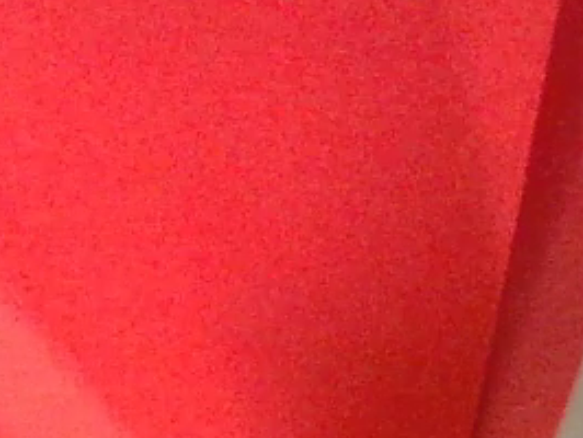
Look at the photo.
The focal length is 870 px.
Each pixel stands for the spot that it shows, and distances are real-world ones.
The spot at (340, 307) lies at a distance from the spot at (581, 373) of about 1 inch.
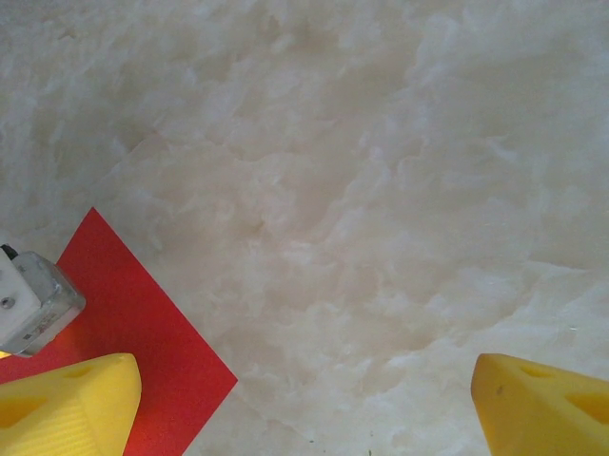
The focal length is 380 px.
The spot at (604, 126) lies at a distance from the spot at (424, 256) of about 4 inches.
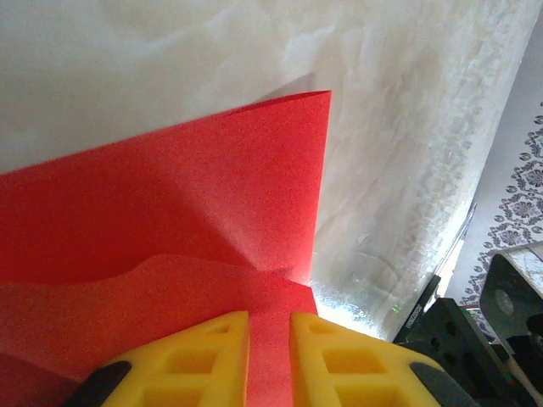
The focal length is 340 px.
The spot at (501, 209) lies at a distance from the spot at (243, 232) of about 26 inches.
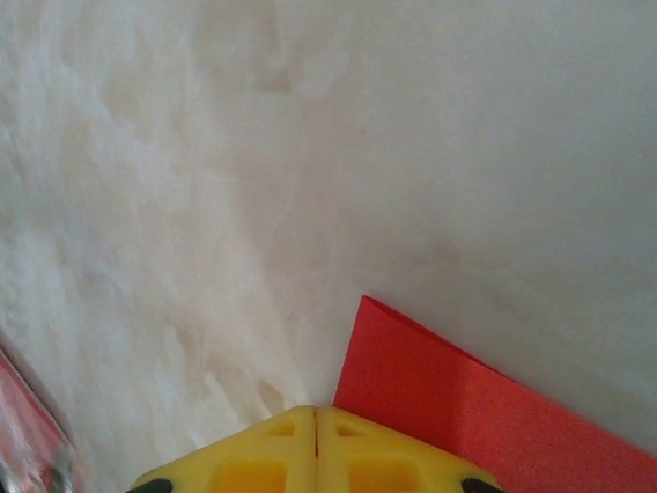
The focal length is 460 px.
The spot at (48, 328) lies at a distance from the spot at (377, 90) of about 8 inches.
